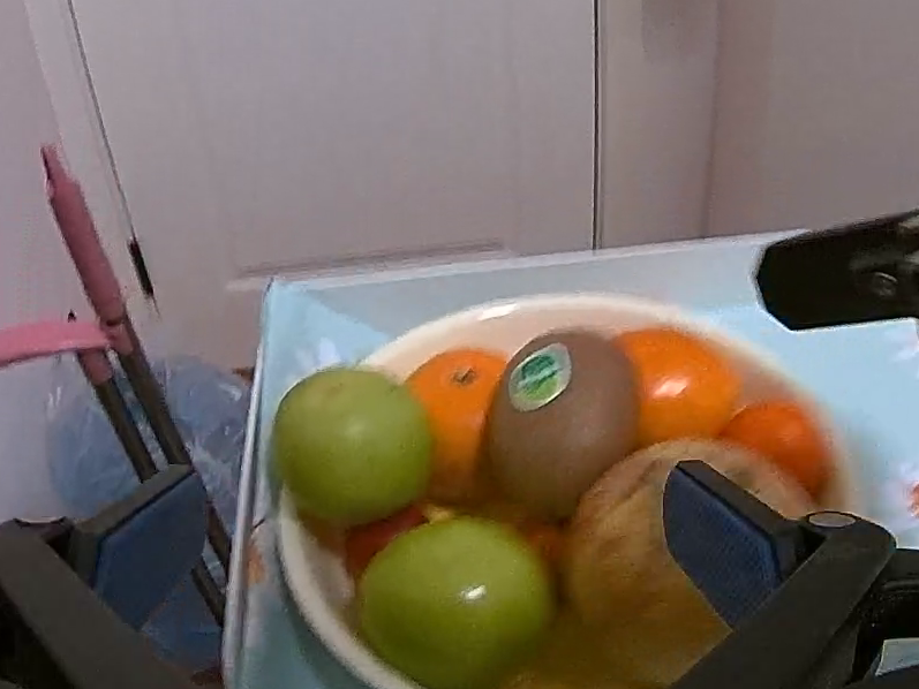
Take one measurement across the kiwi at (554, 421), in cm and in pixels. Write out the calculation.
Physical size ≈ 5.9 cm
Edges: (496, 482), (622, 351)
Apparent size = √((622 − 496)² + (482 − 351)²) = 182 px
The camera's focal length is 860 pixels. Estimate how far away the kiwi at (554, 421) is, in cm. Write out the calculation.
Depth = focal length × physical size ÷ apparent size = 860 × 5.9 ÷ 182 = 27.9 cm
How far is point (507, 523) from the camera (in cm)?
26.8
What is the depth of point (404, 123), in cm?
129.0
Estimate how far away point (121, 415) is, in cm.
54.7
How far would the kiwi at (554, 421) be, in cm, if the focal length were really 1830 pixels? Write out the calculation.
Depth = focal length × physical size ÷ apparent size = 1830 × 5.9 ÷ 182 = 59.3 cm
